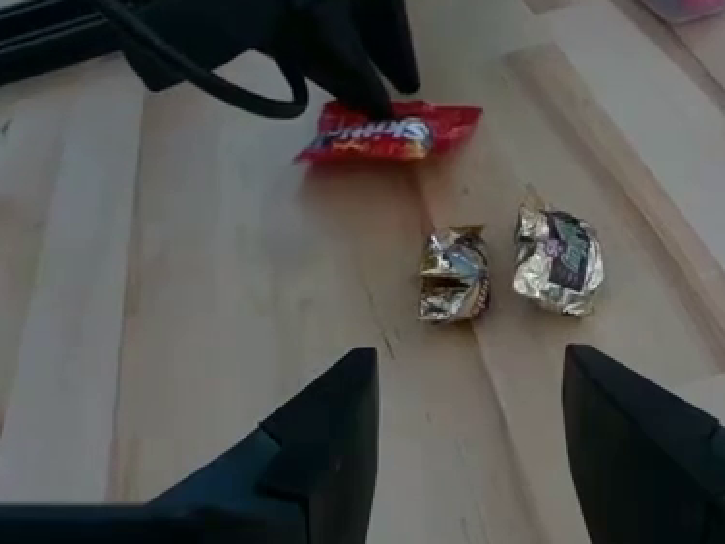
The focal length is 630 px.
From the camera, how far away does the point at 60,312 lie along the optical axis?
28.2 centimetres

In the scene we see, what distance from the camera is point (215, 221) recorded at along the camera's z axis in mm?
297

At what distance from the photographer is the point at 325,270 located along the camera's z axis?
0.26 metres

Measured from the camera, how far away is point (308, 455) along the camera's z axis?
0.07 m

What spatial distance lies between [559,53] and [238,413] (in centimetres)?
23.7

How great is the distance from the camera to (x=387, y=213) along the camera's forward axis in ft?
0.90

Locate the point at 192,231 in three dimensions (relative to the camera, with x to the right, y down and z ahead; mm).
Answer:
(-79, -19, 296)

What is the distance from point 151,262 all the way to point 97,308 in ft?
0.10

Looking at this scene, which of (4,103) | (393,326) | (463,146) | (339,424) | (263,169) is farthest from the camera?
(4,103)

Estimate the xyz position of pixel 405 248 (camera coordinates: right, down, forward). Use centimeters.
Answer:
(1.8, -1.0, 26.0)

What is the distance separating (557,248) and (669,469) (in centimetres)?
16.0

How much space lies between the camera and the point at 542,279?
8.46 inches

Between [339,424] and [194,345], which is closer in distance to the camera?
[339,424]

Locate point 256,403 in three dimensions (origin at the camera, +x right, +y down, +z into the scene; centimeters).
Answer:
(-3.8, 4.7, 23.0)

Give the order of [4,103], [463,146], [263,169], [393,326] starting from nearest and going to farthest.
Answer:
1. [393,326]
2. [463,146]
3. [263,169]
4. [4,103]

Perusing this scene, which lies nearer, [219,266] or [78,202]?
[219,266]

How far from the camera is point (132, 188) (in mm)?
326

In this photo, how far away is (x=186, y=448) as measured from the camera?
0.23m

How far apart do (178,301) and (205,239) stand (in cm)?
3.5

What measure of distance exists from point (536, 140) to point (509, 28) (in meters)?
0.10

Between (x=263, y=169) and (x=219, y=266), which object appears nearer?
(x=219, y=266)

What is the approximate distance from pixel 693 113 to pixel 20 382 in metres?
0.31

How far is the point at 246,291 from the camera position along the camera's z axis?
0.27 m
